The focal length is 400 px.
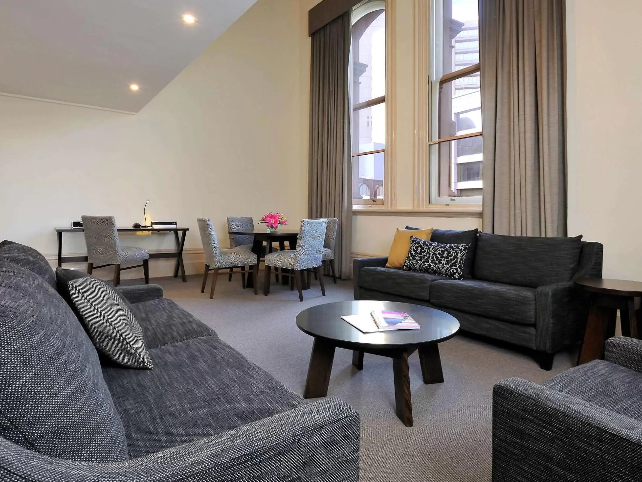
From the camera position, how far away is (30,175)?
4738mm

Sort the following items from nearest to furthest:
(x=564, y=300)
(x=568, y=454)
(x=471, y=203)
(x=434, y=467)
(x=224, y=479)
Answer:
(x=224, y=479), (x=568, y=454), (x=434, y=467), (x=564, y=300), (x=471, y=203)

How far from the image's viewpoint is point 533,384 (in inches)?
39.8

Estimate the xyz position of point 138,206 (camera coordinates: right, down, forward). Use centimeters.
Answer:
(-239, -44, 534)

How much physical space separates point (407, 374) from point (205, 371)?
2.90 ft

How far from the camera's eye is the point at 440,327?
1.90 metres

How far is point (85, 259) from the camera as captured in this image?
4.96 metres

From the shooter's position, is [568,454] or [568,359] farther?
[568,359]

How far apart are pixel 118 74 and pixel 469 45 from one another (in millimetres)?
3561

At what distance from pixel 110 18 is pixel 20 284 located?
2494 mm

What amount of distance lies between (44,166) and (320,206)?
3456 millimetres

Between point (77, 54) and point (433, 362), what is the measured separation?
3.58m

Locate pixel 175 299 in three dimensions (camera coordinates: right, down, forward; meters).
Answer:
(-1.51, 0.61, 4.20)

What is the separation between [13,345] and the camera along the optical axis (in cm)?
64

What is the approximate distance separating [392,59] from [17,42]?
3721 mm

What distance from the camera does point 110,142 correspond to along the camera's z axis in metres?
5.17

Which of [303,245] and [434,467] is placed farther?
[303,245]

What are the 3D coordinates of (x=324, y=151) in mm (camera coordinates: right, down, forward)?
(58, -1320, 5941)

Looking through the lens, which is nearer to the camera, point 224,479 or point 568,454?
point 224,479

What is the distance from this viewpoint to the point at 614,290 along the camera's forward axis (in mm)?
2100

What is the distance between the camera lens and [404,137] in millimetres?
4785

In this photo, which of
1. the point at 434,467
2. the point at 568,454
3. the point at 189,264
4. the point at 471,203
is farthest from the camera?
the point at 189,264

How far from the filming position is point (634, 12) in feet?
9.09
